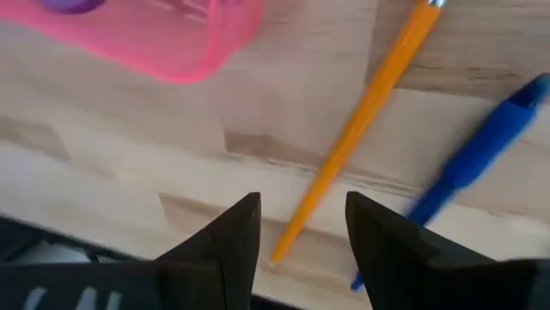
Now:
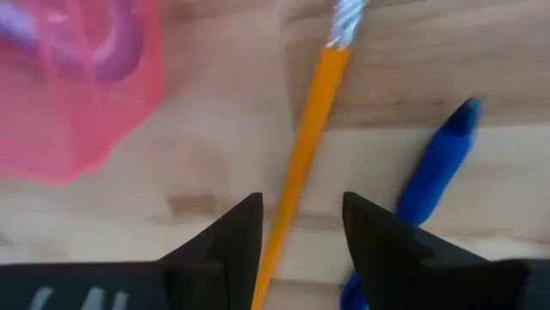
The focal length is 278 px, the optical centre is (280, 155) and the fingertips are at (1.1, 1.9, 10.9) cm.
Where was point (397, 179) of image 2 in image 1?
[450, 145]
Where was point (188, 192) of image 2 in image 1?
[247, 131]
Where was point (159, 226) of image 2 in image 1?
[210, 159]
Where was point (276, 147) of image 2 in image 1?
[340, 102]
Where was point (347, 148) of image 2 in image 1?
[411, 108]
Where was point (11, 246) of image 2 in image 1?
[68, 161]
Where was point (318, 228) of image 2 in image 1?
[362, 183]
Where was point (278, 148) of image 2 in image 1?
[341, 102]
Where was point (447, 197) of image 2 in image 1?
[493, 168]
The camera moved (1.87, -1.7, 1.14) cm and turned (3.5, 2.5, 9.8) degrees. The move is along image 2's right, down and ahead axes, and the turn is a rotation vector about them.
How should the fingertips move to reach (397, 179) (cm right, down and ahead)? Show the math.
Same point in image 1: (450, 145)
Lens distortion: small
Corrected for the turn = (450, 145) rotated by (-3.5, -2.5, -9.8) degrees = (431, 135)
Shift in y = 135 − 179 = -44 px
Pixels from centre = 135 − 155 = -20 px
Depth = (focal length × move down − pixels from centre × move ahead) ÷ shift = (278 × (-1.7) − (-20) × 1.14) ÷ (-44) = (-472.6 − (-22.8)) ÷ (-44) = -449.8 ÷ (-44) = 10.2 cm
Right of the camera = (x − centre x) × depth ÷ focal length = (397 − 280) × 10.2 ÷ 278 = 4.3 cm
Down from the camera = (y − centre y) × depth ÷ focal length = (179 − 155) × 10.2 ÷ 278 = 0.9 cm
Offset = (right, down, depth) − fingertips = (4.3, 0.9, 10.2) − (1.1, 1.9, 10.9) = (3.2, -1.0, -0.7) cm
Is that point where the fingertips would close? maybe
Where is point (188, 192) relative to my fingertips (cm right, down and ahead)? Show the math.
Same point in image 1: (247, 131)
Lens distortion: small
Corrected for the turn = (247, 131) rotated by (-3.5, -2.5, -9.8) degrees = (233, 155)
Shift in x = 233 − 188 = 45 px
Pixels from centre = 233 − 280 = -47 px
Depth = (focal length × move right − pixels from centre × move ahead) ÷ shift = (278 × 1.87 − (-47) × 1.14) ÷ 45 = (519.86 − (-53.58)) ÷ 45 = 573.44 ÷ 45 = 12.7 cm
Right of the camera = (x − centre x) × depth ÷ focal length = (188 − 280) × 12.7 ÷ 278 = -4.2 cm
Down from the camera = (y − centre y) × depth ÷ focal length = (192 − 155) × 12.7 ÷ 278 = 1.7 cm
Offset = (right, down, depth) − fingertips = (-4.2, 1.7, 12.7) − (1.1, 1.9, 10.9) = (-5.3, -0.2, 1.8) cm
Is that point where the fingertips would close? no
